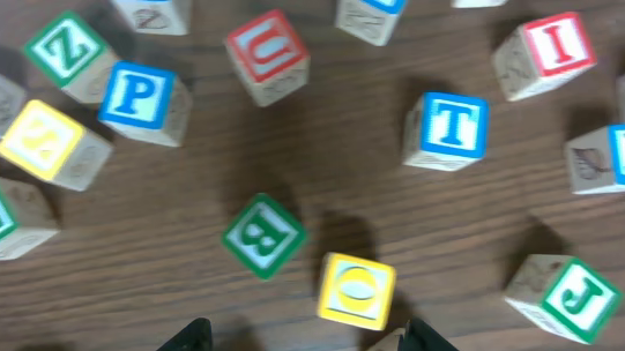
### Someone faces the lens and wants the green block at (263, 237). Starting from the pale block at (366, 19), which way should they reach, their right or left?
right

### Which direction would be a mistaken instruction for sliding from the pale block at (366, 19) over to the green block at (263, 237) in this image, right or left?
right

